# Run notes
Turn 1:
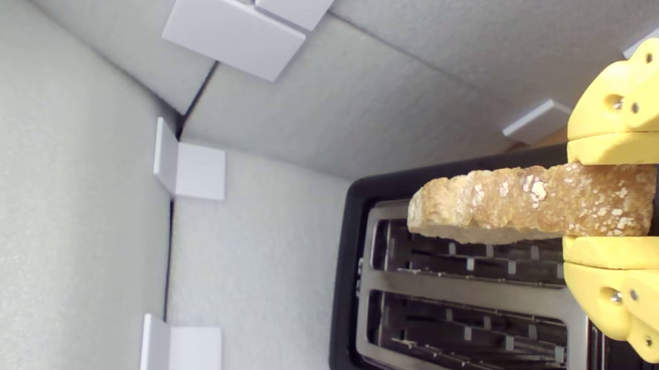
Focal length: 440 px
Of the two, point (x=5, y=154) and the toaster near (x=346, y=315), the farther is the toaster near (x=346, y=315).
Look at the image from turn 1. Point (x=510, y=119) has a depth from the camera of 61.8 cm.
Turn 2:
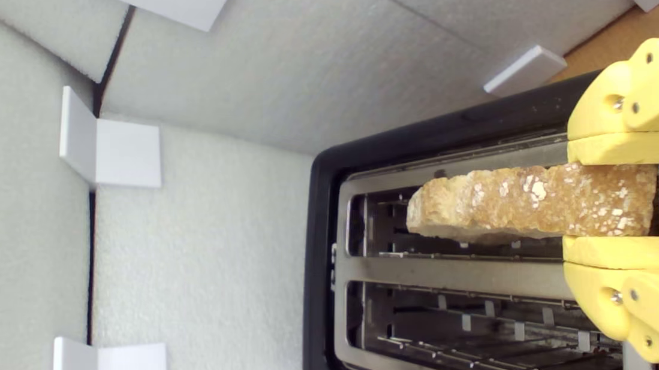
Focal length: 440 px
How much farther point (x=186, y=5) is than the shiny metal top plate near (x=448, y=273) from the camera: 7.8 cm.
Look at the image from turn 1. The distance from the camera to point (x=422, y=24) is 46.3 cm.
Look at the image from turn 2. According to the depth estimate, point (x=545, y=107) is 27.2 cm from the camera.
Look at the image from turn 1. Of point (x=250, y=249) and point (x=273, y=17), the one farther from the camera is point (x=250, y=249).
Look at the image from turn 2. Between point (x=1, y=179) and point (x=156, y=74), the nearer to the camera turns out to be point (x=1, y=179).
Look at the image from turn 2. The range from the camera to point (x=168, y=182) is 50.4 cm.
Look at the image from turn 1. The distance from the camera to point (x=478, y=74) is 53.5 cm.
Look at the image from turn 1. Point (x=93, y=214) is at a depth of 40.8 cm.
